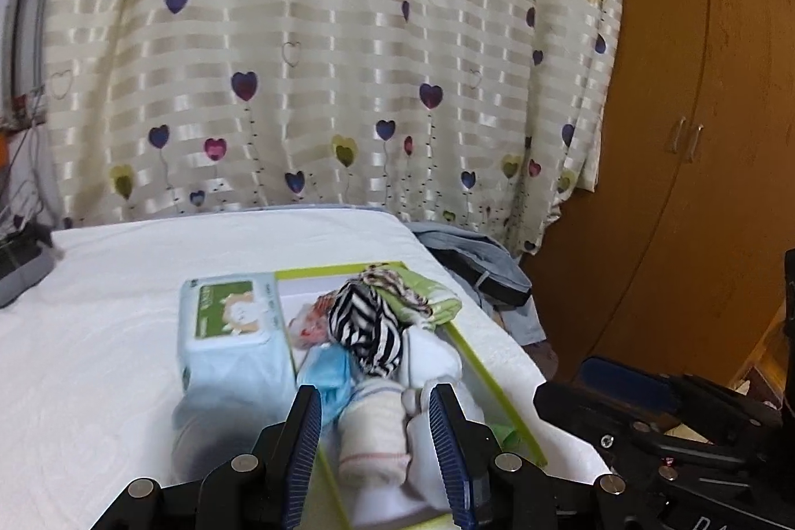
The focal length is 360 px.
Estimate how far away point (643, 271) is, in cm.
73.2
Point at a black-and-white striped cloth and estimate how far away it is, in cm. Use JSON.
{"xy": [367, 327], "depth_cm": 27.5}
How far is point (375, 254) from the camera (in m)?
0.50
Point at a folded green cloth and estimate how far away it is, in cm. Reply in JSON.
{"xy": [420, 294], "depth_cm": 32.9}
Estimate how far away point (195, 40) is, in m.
0.47
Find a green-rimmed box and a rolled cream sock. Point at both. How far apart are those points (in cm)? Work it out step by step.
Green-rimmed box: pixel (495, 402), depth ~ 28.0 cm
Rolled cream sock: pixel (373, 442), depth ~ 21.3 cm
Gap in the image plane ~ 10.3 cm
Depth gap = 28.0 - 21.3 = 6.7 cm
Total distance = sqrt(gap in the image plane**2 + depth gap**2) = sqrt(10.3**2 + 6.7**2) = 12.3 cm
